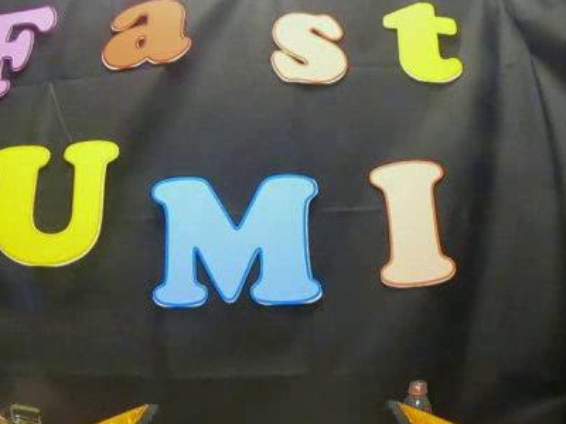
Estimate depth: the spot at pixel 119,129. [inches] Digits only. 39.7
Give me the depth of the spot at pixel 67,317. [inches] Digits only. 35.7
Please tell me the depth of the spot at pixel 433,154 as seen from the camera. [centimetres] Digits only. 100.7
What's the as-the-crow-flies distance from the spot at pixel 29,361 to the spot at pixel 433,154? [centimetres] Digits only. 109.1
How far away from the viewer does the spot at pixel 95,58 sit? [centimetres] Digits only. 106.2
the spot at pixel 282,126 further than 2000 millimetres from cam nope
